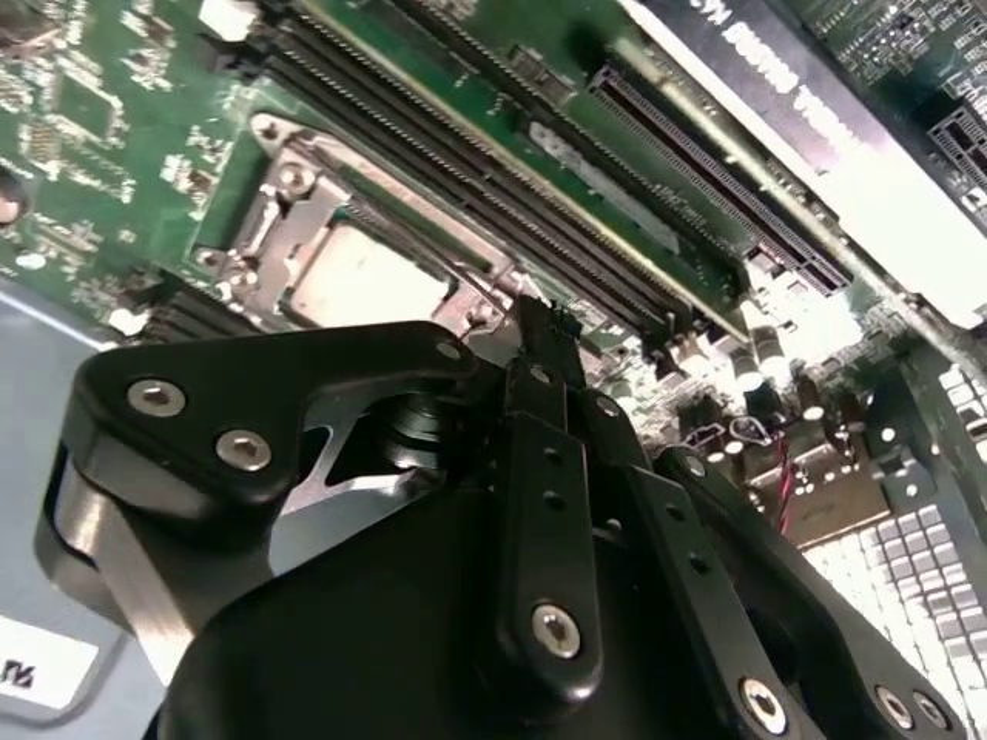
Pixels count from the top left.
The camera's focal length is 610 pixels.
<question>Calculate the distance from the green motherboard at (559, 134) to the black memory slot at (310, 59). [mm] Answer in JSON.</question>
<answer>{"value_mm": 63}</answer>
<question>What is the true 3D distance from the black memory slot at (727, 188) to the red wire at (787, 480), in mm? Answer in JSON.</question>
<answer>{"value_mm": 96}</answer>
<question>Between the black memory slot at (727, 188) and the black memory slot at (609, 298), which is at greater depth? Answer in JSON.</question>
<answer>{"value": "black memory slot at (609, 298)"}</answer>
